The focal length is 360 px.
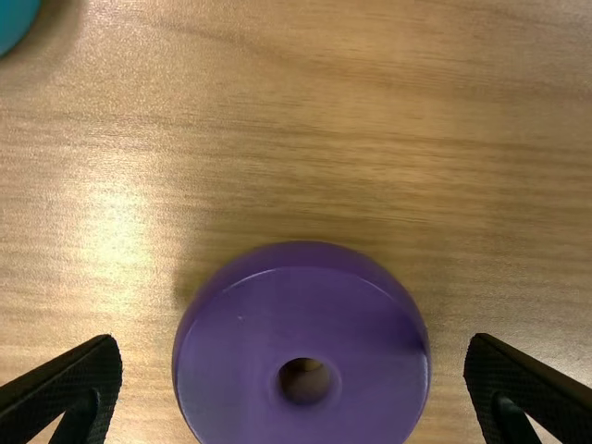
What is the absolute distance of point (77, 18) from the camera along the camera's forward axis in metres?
0.100

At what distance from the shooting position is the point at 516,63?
102 mm

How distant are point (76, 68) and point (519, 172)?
135mm

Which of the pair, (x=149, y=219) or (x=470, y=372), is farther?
(x=149, y=219)

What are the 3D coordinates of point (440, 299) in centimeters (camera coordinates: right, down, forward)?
(5.0, 2.5, 11.8)

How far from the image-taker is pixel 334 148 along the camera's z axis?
0.353ft

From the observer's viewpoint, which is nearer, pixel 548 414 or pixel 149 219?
pixel 548 414

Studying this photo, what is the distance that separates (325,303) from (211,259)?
0.040m

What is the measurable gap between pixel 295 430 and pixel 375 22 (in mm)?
120

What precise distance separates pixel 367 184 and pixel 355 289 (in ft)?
0.108

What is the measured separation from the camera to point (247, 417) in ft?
0.344

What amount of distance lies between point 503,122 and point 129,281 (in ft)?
0.413

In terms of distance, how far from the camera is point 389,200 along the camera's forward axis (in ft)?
0.364

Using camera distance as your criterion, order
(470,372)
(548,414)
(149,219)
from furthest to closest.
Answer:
(149,219) > (470,372) > (548,414)

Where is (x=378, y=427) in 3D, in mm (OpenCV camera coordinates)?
(27, 62, 107)

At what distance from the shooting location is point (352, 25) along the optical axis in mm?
100

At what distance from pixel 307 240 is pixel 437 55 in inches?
2.59

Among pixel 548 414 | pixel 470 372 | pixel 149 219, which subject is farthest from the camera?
pixel 149 219

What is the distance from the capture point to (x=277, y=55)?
0.102 meters

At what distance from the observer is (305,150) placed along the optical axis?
0.108 m

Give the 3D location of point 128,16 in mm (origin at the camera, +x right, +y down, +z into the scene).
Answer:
(-45, -58, 100)

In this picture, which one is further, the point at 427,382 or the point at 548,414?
the point at 427,382

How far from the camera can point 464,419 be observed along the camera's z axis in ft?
0.419
